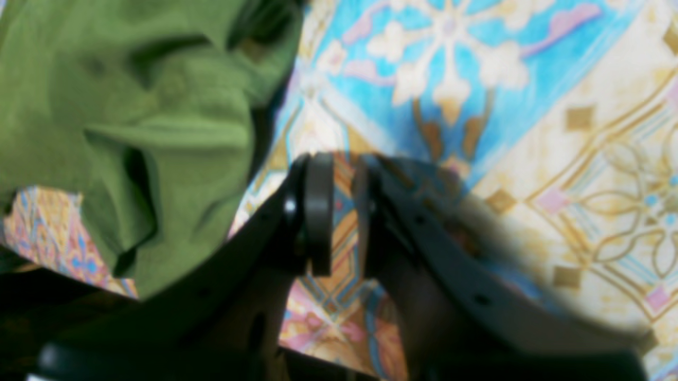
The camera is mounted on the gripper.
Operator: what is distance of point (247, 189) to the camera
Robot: about 5.7 inches
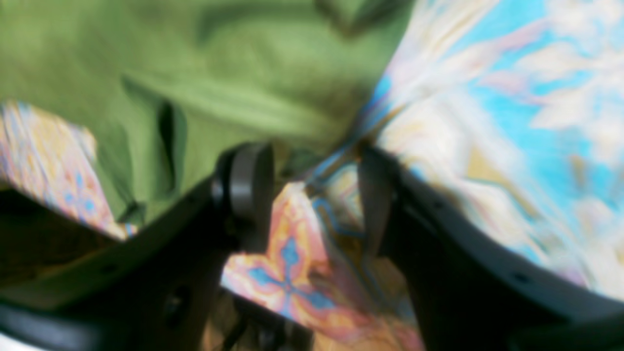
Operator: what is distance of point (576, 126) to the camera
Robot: about 3.7 inches
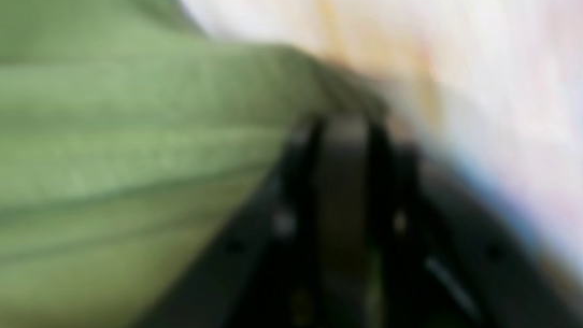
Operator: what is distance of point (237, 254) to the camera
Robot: about 3.3 inches
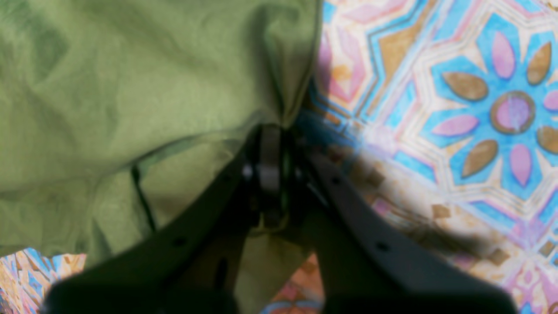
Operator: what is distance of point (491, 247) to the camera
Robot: about 4.4 inches
